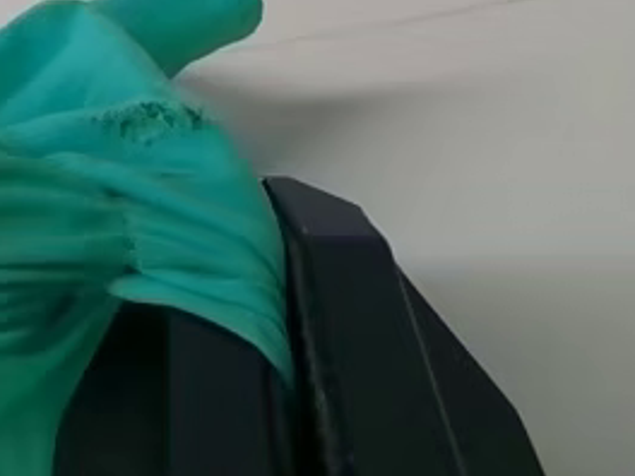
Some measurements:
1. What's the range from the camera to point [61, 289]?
The depth is 7.3 cm.
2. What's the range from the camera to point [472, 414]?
The depth is 6.8 cm.
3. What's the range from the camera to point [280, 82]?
The depth is 28.7 cm.
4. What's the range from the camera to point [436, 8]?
The depth is 28.6 cm.
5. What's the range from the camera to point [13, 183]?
The depth is 7.4 cm.
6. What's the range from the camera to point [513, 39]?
The depth is 26.6 cm.
